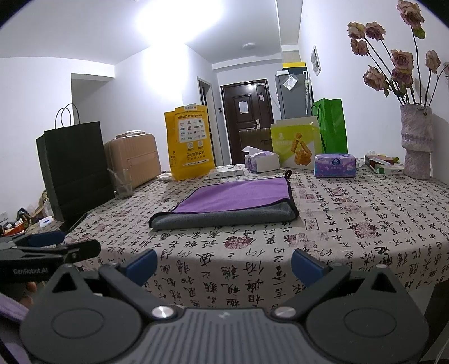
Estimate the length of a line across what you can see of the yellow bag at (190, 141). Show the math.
Actual size ≈ 18.9 cm
Edges: (167, 145), (210, 139)
Apparent size = √((210 - 167)² + (145 - 139)²) = 43 px
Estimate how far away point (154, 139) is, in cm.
99.8
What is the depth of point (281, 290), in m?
0.267
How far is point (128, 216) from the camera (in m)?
0.525
